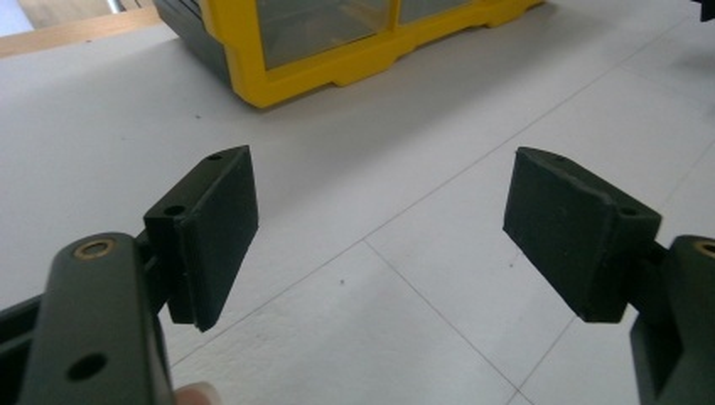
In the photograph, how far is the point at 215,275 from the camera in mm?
84

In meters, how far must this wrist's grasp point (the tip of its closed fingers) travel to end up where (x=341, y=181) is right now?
0.105

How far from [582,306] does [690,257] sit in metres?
0.023

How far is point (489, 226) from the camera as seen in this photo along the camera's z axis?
0.196 meters

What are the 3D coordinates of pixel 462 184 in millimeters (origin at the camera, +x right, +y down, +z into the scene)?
(62, -11, 215)

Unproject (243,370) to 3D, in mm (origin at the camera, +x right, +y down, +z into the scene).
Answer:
(-44, 66, 142)

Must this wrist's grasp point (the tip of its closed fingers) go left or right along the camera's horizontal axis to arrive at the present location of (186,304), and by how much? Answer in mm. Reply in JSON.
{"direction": "left", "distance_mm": 43}

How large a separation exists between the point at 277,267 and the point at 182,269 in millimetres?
96

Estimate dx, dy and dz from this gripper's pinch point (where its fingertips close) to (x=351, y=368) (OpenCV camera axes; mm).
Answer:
(-7, 71, 38)

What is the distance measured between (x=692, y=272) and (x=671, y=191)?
0.678 feet

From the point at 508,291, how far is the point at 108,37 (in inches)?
14.20

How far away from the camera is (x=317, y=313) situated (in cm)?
15.9

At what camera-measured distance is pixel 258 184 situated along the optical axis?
0.207 m

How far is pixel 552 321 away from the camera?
163mm

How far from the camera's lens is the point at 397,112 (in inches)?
10.19

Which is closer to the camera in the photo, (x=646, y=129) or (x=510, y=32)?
(x=646, y=129)

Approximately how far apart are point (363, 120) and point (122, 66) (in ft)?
0.637

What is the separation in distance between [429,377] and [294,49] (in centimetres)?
20.7

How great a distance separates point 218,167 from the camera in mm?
96

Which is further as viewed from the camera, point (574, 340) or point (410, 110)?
point (410, 110)

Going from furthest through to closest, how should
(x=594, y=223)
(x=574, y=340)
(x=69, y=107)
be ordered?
(x=69, y=107) → (x=574, y=340) → (x=594, y=223)

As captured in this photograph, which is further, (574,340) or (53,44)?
(53,44)

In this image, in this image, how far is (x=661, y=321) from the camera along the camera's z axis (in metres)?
0.068

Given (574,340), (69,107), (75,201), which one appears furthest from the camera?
(69,107)

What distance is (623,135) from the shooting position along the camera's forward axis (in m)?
0.257

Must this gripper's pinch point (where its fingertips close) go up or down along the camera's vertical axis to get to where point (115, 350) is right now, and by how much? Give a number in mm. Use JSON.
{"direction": "down", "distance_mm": 25}

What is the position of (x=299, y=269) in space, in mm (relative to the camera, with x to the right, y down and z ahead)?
(-27, 31, 173)
